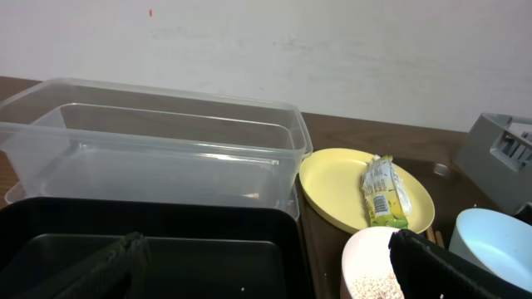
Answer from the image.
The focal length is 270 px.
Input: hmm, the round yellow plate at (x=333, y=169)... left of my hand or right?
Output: Right
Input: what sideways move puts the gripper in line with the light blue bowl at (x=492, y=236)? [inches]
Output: 10.7 in to the right
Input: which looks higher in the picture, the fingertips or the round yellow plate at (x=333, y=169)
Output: The round yellow plate at (x=333, y=169)
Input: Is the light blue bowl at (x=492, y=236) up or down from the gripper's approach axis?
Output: Down
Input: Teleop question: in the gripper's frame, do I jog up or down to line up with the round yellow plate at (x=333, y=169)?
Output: Down
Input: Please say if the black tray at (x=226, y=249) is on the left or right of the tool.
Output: Left
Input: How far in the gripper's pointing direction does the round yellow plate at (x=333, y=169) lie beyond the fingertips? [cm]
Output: 30.2 cm
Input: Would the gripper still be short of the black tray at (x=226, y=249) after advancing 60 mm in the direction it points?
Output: Yes
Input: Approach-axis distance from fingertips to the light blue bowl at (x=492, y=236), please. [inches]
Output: 6.9 in
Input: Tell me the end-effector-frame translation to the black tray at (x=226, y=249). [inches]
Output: 1.7 in to the left, 5.7 in down and 5.3 in forward
